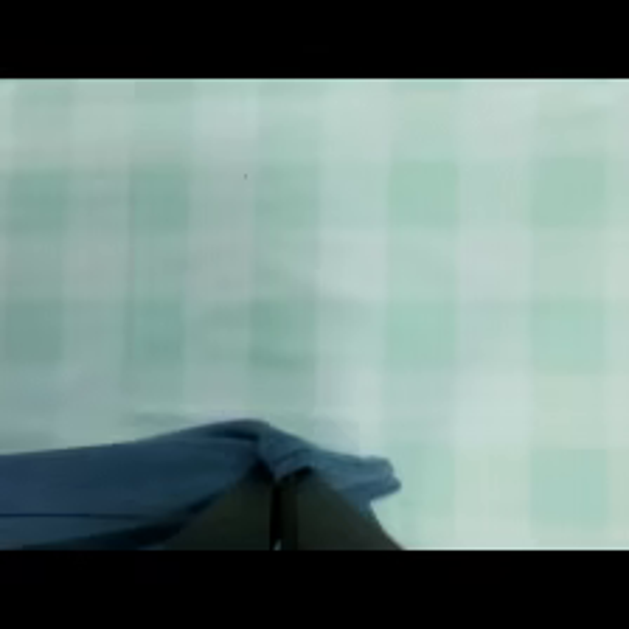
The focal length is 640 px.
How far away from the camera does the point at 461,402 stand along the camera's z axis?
364 mm

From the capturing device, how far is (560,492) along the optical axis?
354 mm

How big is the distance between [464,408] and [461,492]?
47 mm

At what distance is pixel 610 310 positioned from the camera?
0.351 metres

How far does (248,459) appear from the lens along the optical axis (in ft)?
1.214

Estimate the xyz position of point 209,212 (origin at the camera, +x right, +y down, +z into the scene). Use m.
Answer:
(-0.038, -0.083, 0.386)

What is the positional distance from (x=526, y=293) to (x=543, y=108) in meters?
0.103

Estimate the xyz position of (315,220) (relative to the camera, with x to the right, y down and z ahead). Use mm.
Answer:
(25, -76, 377)

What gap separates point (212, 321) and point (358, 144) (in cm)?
13.4

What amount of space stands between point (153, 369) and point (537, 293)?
0.225 meters

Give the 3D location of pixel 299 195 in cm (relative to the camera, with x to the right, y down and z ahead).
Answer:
(1.5, -9.1, 37.9)

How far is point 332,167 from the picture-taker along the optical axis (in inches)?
14.75

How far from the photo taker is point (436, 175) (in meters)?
0.366

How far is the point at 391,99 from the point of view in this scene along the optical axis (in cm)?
37.0

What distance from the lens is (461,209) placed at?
0.363 metres

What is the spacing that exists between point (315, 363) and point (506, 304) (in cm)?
11.1

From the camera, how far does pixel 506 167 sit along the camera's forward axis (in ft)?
1.181

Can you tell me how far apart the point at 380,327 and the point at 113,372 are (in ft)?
0.531
